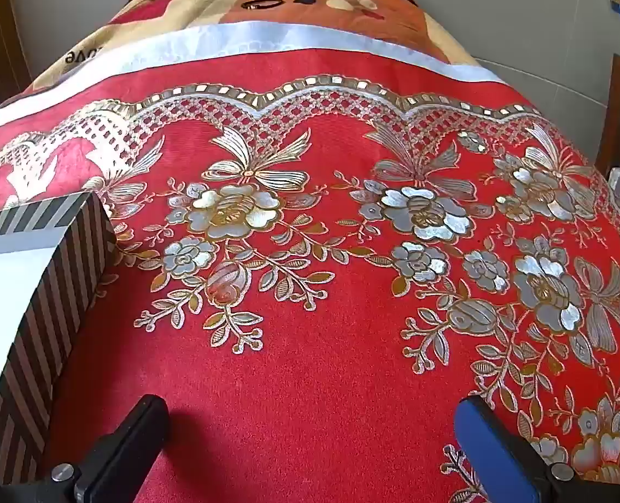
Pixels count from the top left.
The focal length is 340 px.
In this image, the depth of the spot at pixel x=329, y=129 is roughly 226 mm.
The range from the camera to the spot at pixel x=130, y=482 is 67 mm.
Out of the spot at pixel x=111, y=285 and the spot at pixel x=180, y=484, closest to the camera is the spot at pixel x=180, y=484.
The depth of the spot at pixel x=179, y=171 is 213 mm.
Seen from the camera, the spot at pixel x=112, y=474 lies at a depth of 60 mm.
The real-world distance between the spot at pixel x=130, y=482 and the spot at pixel x=180, y=484 is approximately 25 mm.
From where the picture was taken, the spot at pixel x=585, y=340 is about 122 mm away.
The straight-line distance between the spot at pixel x=111, y=285 and the spot at pixel x=585, y=340 is 239 mm.
